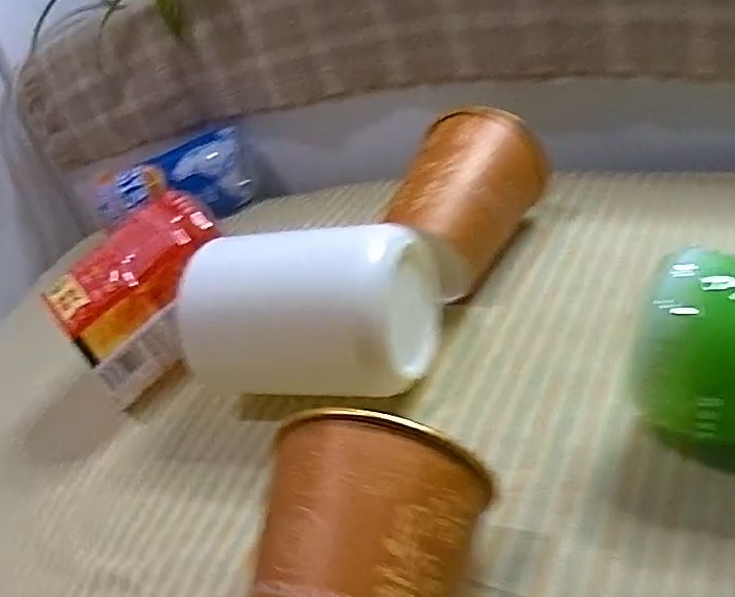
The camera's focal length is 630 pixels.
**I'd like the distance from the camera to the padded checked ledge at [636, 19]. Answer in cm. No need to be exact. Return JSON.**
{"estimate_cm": 31}

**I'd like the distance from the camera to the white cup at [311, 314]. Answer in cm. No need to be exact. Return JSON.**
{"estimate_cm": 24}

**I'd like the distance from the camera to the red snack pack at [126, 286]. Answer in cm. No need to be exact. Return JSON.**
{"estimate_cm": 30}

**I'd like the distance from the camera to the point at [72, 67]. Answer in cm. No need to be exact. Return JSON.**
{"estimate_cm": 51}

